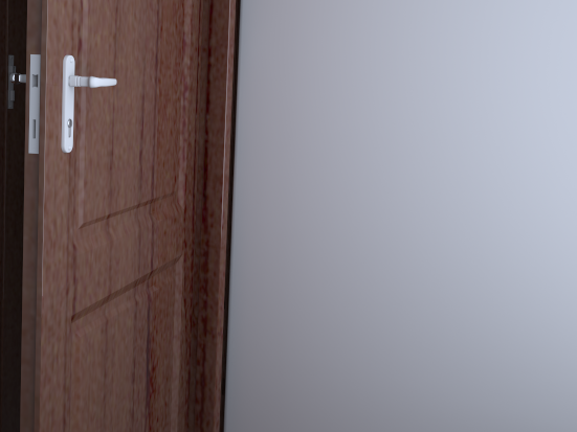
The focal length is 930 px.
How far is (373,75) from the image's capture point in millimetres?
1709

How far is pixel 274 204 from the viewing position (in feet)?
6.18

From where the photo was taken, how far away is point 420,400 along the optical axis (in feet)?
5.64

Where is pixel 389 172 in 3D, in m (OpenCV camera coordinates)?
(0.19, -0.08, 1.71)

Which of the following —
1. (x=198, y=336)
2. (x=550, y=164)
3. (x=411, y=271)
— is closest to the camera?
(x=550, y=164)

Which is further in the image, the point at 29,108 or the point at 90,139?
the point at 90,139

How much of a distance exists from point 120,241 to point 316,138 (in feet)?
1.49

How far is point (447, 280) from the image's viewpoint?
5.44 ft

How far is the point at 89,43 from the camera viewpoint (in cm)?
139

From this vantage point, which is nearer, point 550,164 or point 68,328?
point 68,328

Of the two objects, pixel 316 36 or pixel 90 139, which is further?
pixel 316 36

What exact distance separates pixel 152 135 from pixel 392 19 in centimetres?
48

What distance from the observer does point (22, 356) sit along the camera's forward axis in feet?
4.38

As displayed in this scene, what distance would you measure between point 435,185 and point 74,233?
2.10 ft

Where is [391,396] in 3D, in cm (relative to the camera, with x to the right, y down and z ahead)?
(19, 34, 176)

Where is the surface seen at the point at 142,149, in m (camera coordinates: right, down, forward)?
(-0.26, -0.12, 1.64)

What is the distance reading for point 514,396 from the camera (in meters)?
1.60

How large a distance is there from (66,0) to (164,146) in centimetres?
49

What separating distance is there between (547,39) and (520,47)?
0.15 ft

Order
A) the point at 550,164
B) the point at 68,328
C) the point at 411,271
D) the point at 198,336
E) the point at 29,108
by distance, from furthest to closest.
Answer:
1. the point at 198,336
2. the point at 411,271
3. the point at 550,164
4. the point at 68,328
5. the point at 29,108

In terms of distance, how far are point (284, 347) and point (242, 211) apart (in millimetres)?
291

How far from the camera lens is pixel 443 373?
1683 millimetres

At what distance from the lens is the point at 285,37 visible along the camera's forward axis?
5.99 feet
